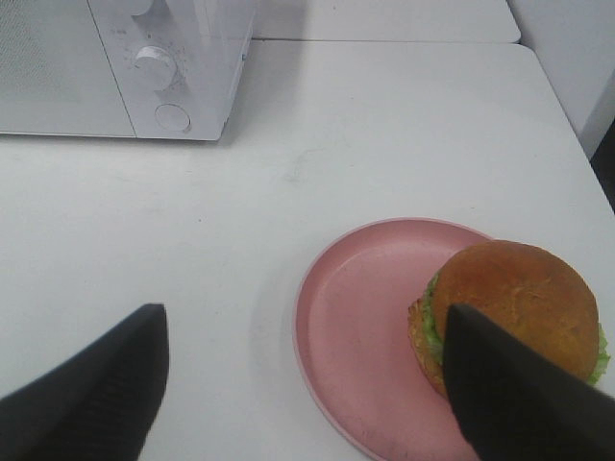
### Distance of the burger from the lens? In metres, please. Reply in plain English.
I'd say 0.276 metres.

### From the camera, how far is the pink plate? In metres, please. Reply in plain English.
0.351 metres.

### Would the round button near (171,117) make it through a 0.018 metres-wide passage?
no

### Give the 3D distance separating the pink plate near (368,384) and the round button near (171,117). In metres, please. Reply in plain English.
roughly 0.330 metres

